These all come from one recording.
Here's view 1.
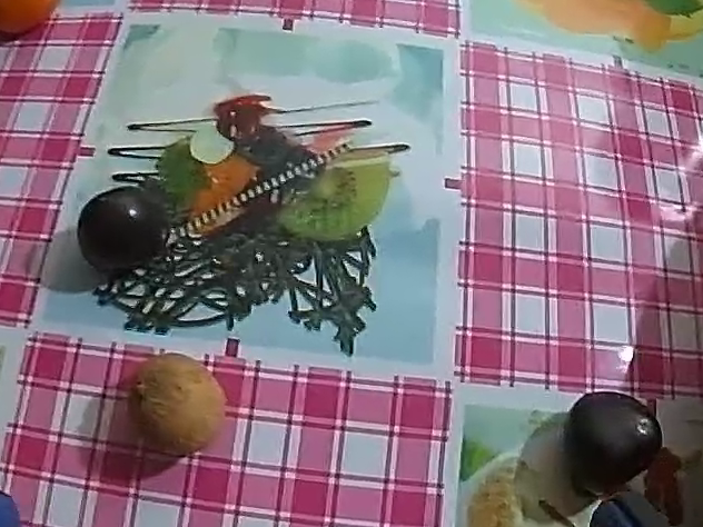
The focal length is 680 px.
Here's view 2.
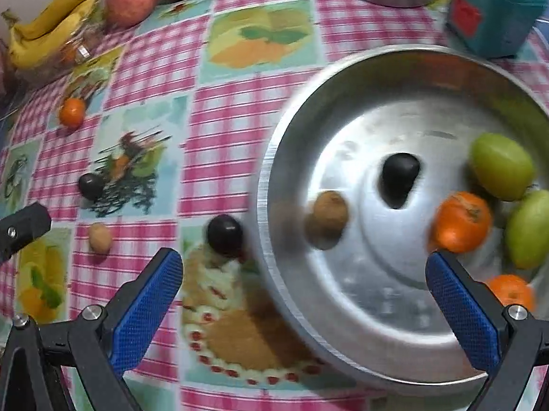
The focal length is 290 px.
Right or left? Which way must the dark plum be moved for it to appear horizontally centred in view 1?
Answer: right
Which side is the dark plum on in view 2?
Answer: right
